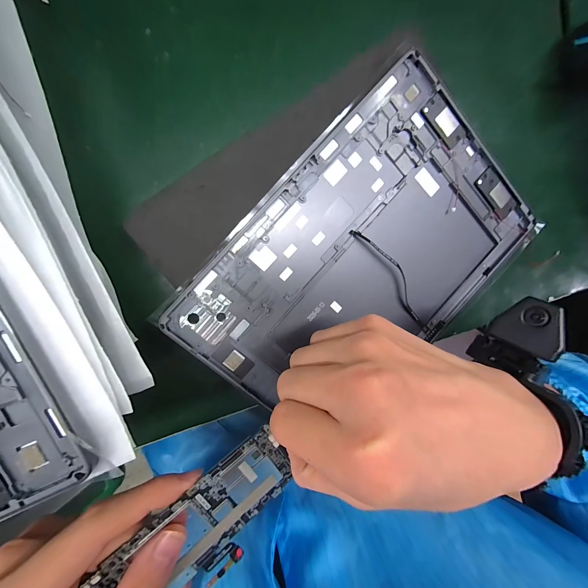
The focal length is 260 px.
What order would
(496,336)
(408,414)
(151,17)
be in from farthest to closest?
(151,17) → (496,336) → (408,414)

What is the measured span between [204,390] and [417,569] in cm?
17.9

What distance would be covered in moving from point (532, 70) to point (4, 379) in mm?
411

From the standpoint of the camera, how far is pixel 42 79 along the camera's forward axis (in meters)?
0.17

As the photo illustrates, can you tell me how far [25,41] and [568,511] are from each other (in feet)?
1.56

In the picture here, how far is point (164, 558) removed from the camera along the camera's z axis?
13.1 cm

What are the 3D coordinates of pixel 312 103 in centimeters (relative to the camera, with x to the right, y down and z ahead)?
(1.2, -12.9, 17.8)

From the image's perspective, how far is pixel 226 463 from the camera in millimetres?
154

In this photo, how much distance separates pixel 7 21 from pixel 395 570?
0.40m

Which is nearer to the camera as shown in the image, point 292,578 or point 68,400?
point 68,400

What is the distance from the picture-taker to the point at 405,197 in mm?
200

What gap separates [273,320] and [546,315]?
15.9 centimetres

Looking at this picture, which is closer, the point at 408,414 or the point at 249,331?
the point at 408,414

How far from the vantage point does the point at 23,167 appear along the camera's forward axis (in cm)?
11.4

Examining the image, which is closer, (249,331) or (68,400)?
(68,400)

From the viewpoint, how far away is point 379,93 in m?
0.18

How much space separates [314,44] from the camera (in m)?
0.20

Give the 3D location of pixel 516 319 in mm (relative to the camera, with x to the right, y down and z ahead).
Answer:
(126, 14, 150)

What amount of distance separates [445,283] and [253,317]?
0.16 meters

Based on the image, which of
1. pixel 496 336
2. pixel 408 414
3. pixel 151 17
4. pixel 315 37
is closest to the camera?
pixel 408 414

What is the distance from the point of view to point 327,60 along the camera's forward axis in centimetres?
20.0

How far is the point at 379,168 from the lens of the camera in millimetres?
192

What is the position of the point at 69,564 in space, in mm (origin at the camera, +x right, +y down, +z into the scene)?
(-97, 117, 114)
